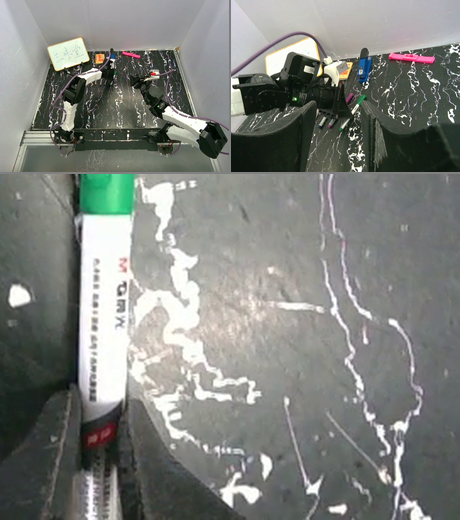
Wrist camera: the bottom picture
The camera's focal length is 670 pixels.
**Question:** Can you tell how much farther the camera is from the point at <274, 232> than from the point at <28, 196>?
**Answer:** 24 mm

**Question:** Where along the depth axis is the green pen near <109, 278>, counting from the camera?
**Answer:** 131 mm

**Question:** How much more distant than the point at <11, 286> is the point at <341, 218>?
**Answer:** 25 mm

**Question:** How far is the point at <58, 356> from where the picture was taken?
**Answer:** 143 mm

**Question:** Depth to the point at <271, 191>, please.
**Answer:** 151 mm

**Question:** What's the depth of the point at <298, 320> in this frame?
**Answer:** 163 mm

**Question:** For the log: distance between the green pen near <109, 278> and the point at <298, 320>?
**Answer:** 51 mm

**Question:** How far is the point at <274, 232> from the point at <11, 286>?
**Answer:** 61 mm

